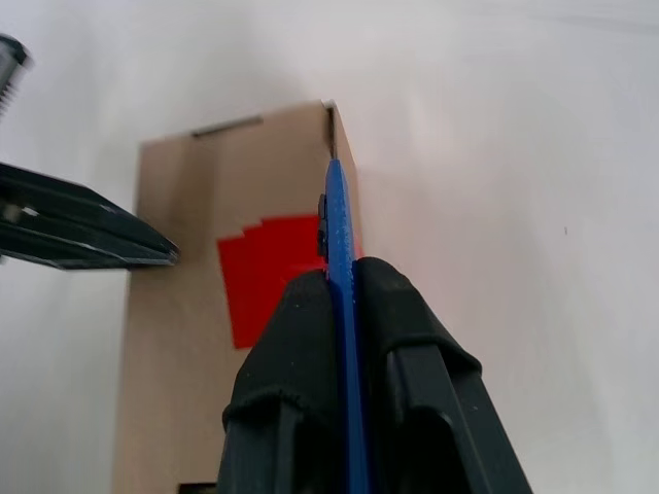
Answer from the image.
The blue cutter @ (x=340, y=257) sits 0.083 metres from the camera.
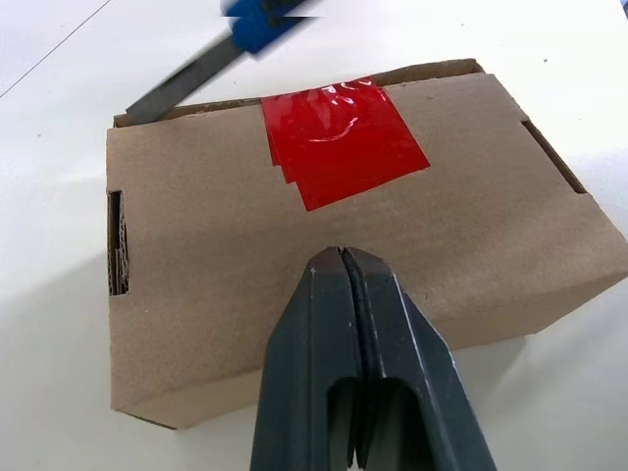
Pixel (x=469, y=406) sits 0.056 metres from the camera.
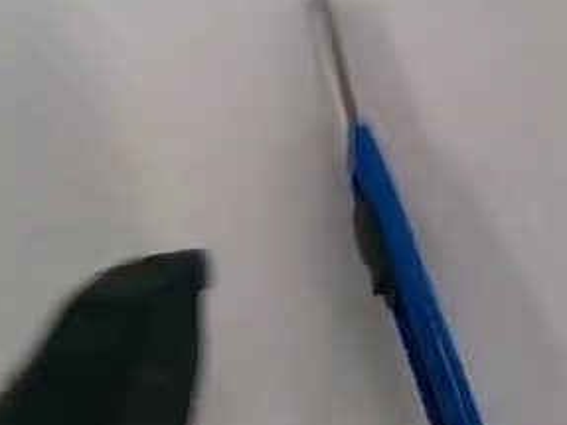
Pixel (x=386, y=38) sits 0.183 metres from the camera.
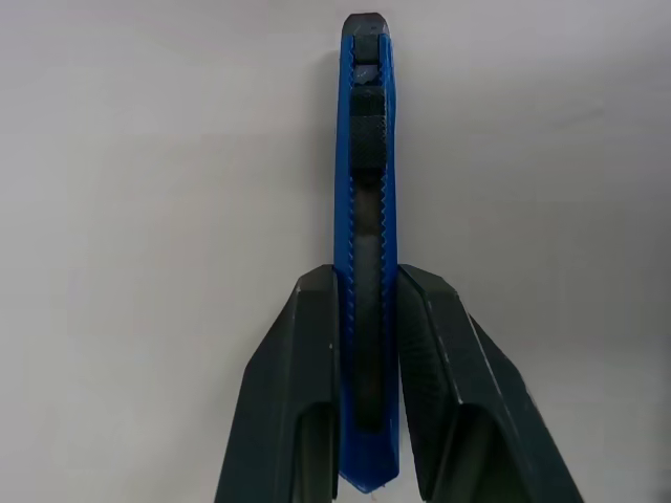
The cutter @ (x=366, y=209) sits 0.095 metres from the camera.
